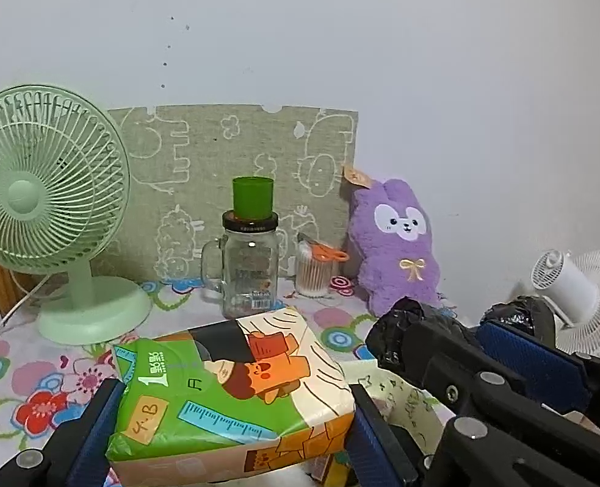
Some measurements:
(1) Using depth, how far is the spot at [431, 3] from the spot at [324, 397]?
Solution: 0.680 m
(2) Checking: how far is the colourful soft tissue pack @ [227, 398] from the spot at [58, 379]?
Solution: 0.356 m
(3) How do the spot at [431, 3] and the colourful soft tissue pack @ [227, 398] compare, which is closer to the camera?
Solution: the colourful soft tissue pack @ [227, 398]
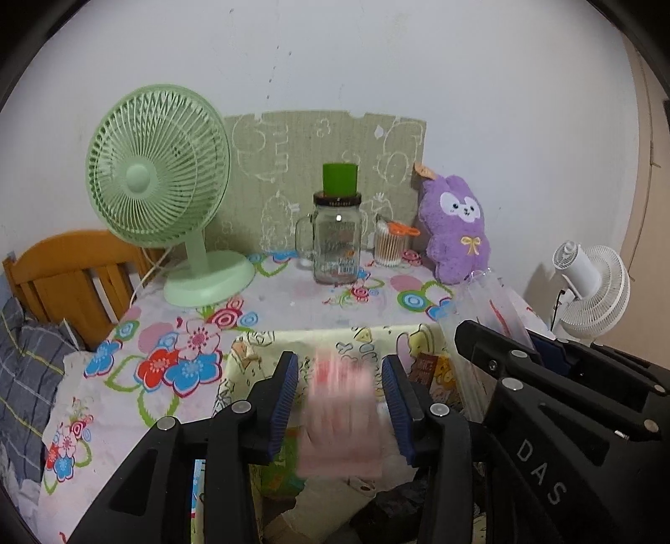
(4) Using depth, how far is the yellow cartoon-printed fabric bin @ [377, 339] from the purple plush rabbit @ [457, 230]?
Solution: 0.318 m
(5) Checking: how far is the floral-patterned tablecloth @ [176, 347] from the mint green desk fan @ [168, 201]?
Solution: 0.180 m
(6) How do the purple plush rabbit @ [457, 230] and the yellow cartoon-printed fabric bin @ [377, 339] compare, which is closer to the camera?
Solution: the yellow cartoon-printed fabric bin
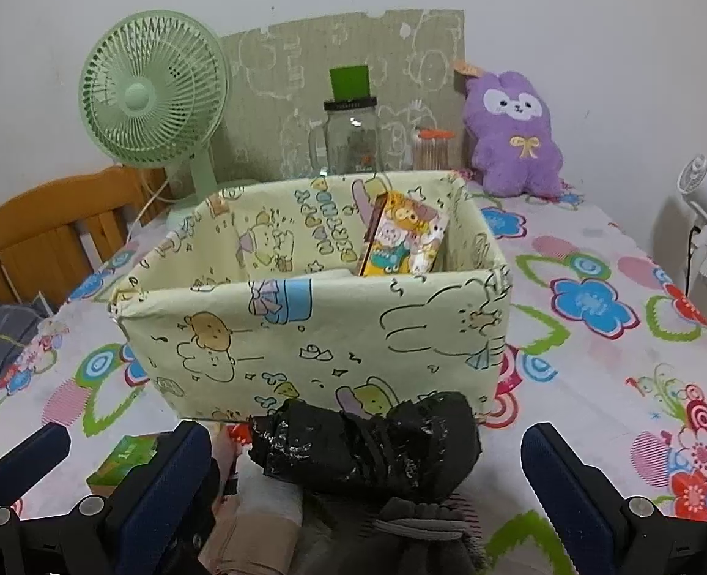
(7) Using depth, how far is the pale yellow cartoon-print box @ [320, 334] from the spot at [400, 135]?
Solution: 0.516 m
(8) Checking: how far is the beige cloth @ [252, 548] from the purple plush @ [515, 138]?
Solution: 0.520 m
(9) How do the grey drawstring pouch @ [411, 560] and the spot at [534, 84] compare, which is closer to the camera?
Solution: the grey drawstring pouch @ [411, 560]
